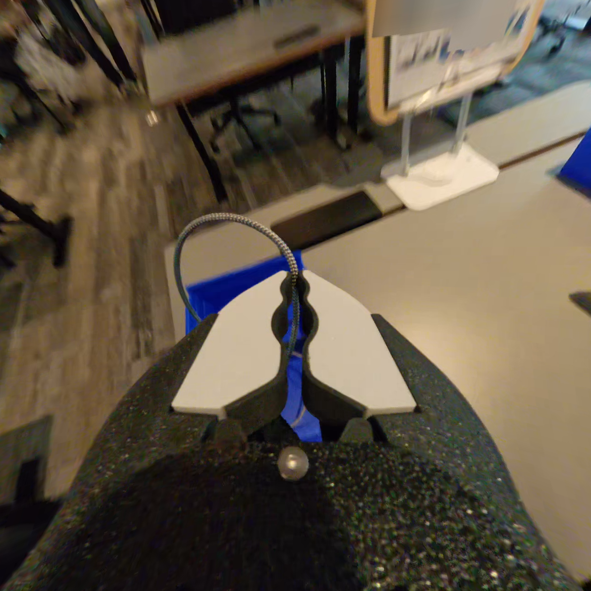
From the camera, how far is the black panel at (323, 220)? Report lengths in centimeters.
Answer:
About 59.2cm.
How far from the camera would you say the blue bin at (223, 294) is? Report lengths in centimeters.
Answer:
About 47.2cm.
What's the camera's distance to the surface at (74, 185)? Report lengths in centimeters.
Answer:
About 233.8cm.
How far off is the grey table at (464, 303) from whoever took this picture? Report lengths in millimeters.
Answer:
About 448mm.
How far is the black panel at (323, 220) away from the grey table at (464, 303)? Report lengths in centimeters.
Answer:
About 33.9cm.
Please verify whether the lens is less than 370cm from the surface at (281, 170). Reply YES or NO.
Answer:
YES.
